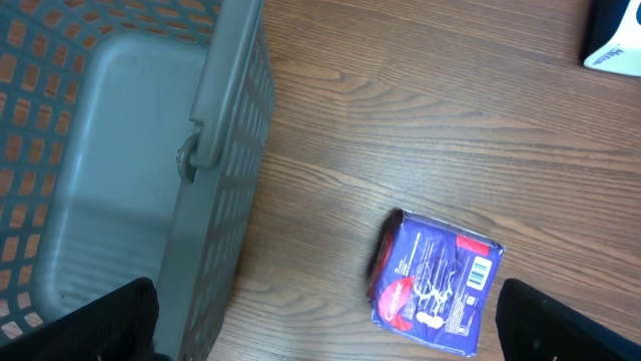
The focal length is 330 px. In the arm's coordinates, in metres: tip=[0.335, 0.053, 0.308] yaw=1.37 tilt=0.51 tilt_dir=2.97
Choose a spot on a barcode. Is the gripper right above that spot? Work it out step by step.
Barcode: pixel (482, 266)
Spot straight below the gripper: (323, 221)
Gap right in the picture ≈ 0.171 m
Gap up in the picture ≈ -0.042 m
Picture right, in the arm's axes = (cos(yaw), sin(yaw)) = (cos(1.37), sin(1.37)) = (0.199, 0.980)
Picture up, in the arm's axes = (-sin(yaw), cos(yaw)) = (-0.980, 0.199)
Move = gap right * picture right + gap up * picture up = 0.171 * (0.199, 0.980) + (-0.042) * (-0.980, 0.199) = (0.075, 0.159) m
Goal = tip + move = (0.335, 0.053) + (0.075, 0.159) = (0.410, 0.212) m
Length of the move = sqrt(0.075^2 + 0.159^2) = 0.176 m
Lined up (within 0.02 m)? 0.176 >= 0.02, so no
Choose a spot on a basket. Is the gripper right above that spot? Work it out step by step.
Basket: pixel (123, 68)
Spot straight below the gripper: (323, 221)
Gap right in the picture ≈ -0.262 m
Gap up in the picture ≈ 0.193 m
Picture right, in the arm's axes = (cos(yaw), sin(yaw)) = (cos(1.37), sin(1.37)) = (0.199, 0.980)
Picture up, in the arm's axes = (-sin(yaw), cos(yaw)) = (-0.980, 0.199)
Move = gap right * picture right + gap up * picture up = -0.262 * (0.199, 0.980) + 0.193 * (-0.980, 0.199) = (-0.241, -0.218) m
Goal = tip + move = (0.335, 0.053) + (-0.241, -0.218) = (0.094, -0.165) m
Length of the move = sqrt((-0.241)^2 + (-0.218)^2) = 0.325 m
Lined up (within 0.02 m)? 0.325 >= 0.02, so no
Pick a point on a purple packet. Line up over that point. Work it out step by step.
Purple packet: pixel (437, 262)
Spot straight below the gripper: (323, 221)
Gap right in the picture ≈ 0.122 m
Gap up in the picture ≈ -0.037 m
Picture right, in the arm's axes = (cos(yaw), sin(yaw)) = (cos(1.37), sin(1.37)) = (0.199, 0.980)
Picture up, in the arm's axes = (-sin(yaw), cos(yaw)) = (-0.980, 0.199)
Move = gap right * picture right + gap up * picture up = 0.122 * (0.199, 0.980) + (-0.037) * (-0.980, 0.199) = (0.061, 0.112) m
Goal = tip + move = (0.335, 0.053) + (0.061, 0.112) = (0.396, 0.165) m
Length of the move = sqrt(0.061^2 + 0.112^2) = 0.128 m
Lined up already (within 0.02 m)? 0.128 >= 0.02, so no
